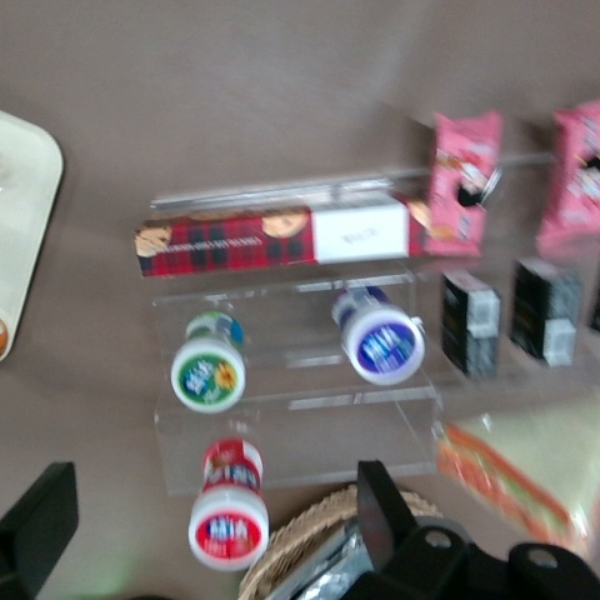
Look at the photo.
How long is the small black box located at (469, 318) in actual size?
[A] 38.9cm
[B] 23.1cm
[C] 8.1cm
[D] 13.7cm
[C] 8.1cm
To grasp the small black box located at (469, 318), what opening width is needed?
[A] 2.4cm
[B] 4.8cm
[B] 4.8cm
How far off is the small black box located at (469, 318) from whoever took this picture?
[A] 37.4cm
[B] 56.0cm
[A] 37.4cm
